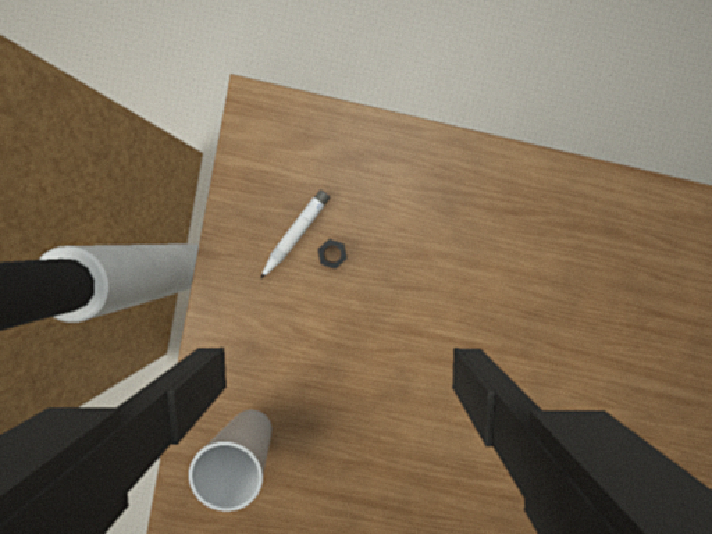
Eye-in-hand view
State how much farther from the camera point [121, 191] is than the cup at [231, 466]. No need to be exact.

14 inches

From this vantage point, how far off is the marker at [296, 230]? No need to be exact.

15 inches

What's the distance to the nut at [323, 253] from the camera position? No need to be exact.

15 inches

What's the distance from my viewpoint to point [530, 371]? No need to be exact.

16 inches

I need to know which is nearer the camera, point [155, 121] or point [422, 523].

point [422, 523]

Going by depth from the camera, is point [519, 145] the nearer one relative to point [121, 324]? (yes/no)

yes

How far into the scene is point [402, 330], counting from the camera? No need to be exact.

16 inches

